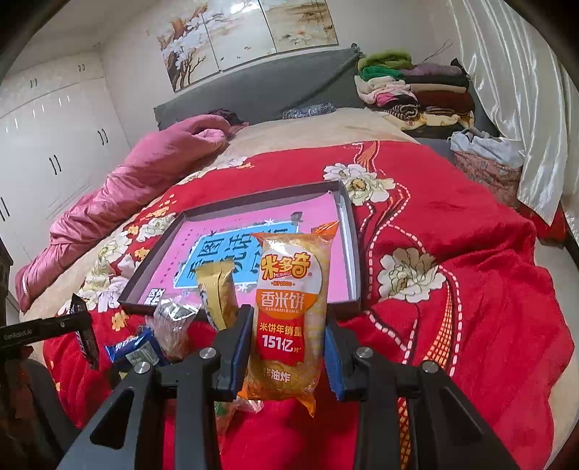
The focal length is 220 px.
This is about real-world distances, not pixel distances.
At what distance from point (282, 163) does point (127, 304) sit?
0.483 meters

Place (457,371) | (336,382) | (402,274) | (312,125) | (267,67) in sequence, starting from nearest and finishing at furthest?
1. (336,382)
2. (457,371)
3. (402,274)
4. (312,125)
5. (267,67)

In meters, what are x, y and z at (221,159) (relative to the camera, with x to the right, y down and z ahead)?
(-0.286, -0.322, 0.880)

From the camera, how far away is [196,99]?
6.035 feet

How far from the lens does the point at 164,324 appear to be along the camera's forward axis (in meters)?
0.166

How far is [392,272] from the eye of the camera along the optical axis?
8.44 inches

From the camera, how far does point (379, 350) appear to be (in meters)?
0.144

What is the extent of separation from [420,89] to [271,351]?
1814 mm

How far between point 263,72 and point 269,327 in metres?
2.249

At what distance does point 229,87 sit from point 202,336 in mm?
2265

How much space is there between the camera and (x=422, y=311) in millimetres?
157

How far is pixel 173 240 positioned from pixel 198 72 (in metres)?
2.414

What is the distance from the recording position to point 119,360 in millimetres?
139

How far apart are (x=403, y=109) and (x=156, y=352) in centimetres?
167.3

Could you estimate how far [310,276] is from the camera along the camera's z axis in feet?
0.336

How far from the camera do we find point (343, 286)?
0.205 m

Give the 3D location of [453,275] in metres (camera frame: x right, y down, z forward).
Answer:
(0.163, 0.037, 0.176)

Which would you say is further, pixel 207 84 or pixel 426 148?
pixel 207 84

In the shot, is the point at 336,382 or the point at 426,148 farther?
the point at 426,148

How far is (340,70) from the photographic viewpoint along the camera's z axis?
154.0 centimetres

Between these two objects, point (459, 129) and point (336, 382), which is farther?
point (459, 129)

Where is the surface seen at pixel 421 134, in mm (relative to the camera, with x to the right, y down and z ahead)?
(890, -706, 1215)

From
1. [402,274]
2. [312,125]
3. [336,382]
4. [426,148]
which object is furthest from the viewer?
[312,125]
